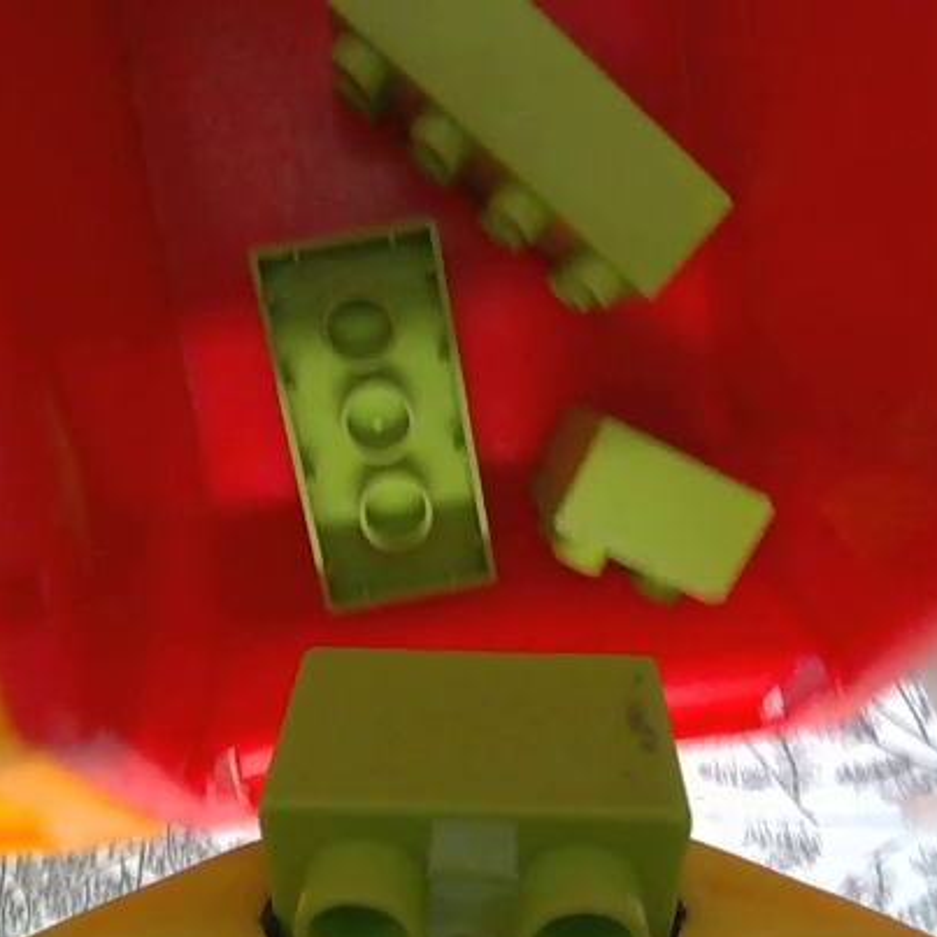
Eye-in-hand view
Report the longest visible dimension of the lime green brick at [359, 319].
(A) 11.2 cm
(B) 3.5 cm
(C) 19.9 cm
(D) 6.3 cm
(D)

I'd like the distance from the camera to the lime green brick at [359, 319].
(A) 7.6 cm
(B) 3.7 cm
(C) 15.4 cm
(C)

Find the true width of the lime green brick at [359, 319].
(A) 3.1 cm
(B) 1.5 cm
(A)

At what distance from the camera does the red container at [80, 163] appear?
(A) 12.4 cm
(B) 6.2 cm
(A)

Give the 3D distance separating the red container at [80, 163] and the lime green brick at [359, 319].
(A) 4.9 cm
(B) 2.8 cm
(A)

